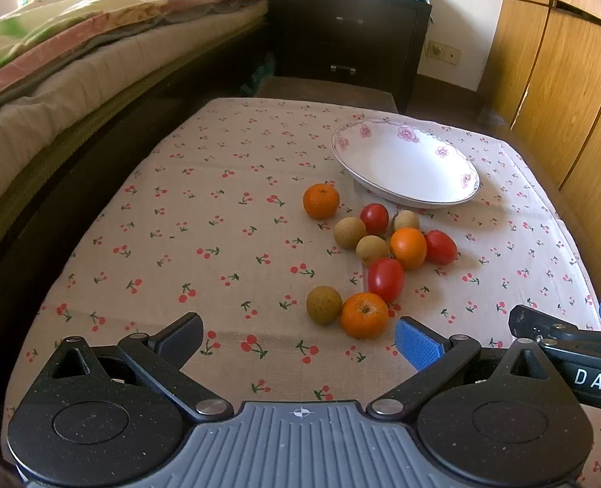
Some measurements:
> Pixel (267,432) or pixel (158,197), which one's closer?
pixel (267,432)
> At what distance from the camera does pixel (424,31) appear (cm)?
approx. 79.7 cm
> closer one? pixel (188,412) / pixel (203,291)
pixel (188,412)
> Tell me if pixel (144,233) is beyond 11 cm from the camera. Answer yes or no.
yes
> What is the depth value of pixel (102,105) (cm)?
approx. 27.3 cm
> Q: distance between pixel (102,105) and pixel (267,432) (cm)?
approx. 38.0 cm
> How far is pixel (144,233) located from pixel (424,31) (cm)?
approx. 109.6 cm
